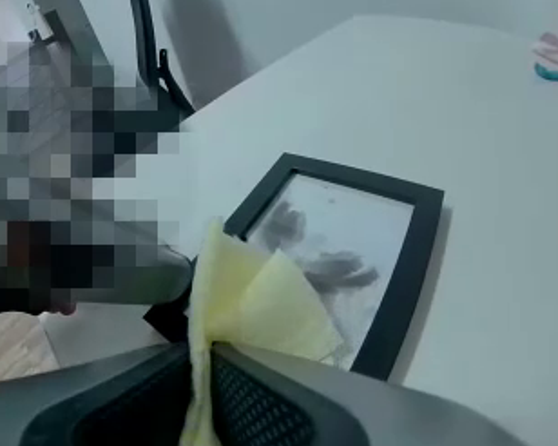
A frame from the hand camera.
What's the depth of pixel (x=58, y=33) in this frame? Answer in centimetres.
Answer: Roughly 181cm.
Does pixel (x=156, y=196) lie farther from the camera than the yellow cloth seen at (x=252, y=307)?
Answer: Yes.
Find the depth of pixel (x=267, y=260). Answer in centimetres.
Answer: Roughly 13cm.
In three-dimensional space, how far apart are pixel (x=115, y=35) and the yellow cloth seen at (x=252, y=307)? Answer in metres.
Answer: Roughly 2.01m.
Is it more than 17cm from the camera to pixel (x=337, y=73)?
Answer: Yes.
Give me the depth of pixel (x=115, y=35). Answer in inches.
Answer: Roughly 52in.
